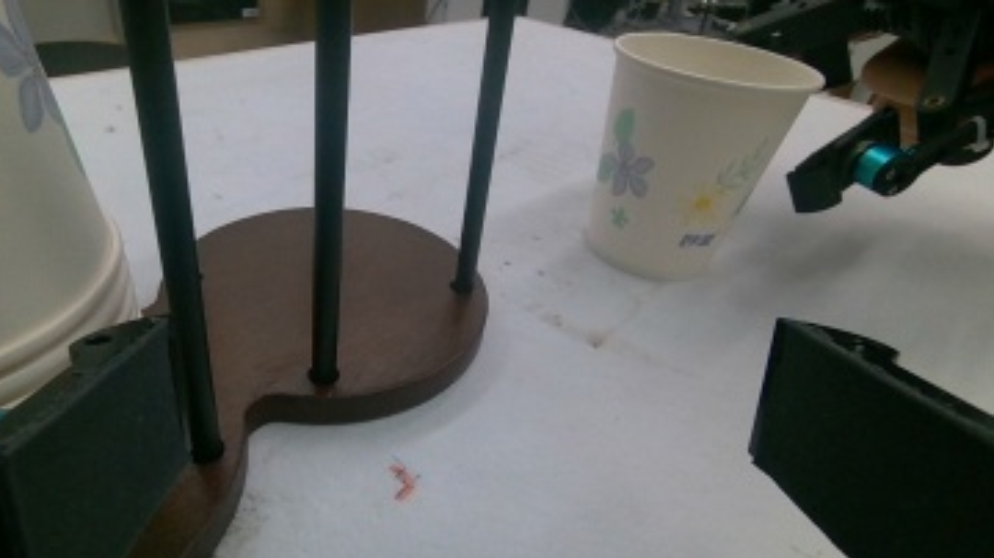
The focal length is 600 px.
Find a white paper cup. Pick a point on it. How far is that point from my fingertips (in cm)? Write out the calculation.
Where the fingertips would meet: at (465, 370), depth: about 11.4 cm
White paper cup: at (708, 95), depth: about 19.6 cm
Ahead = object depth - fingertip depth = 19.6 - 11.4 = 8.2 cm
Right of the fingertips: about 8.7 cm
Down from the fingertips: about -8.5 cm
Distance = sqrt(ahead^2 + right^2 + down^2) = sqrt(8.2^2 + 8.7^2 + (-8.5)^2) = 14.7 cm
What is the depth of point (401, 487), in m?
0.152
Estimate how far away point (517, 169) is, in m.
0.323
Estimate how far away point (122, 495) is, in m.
0.071
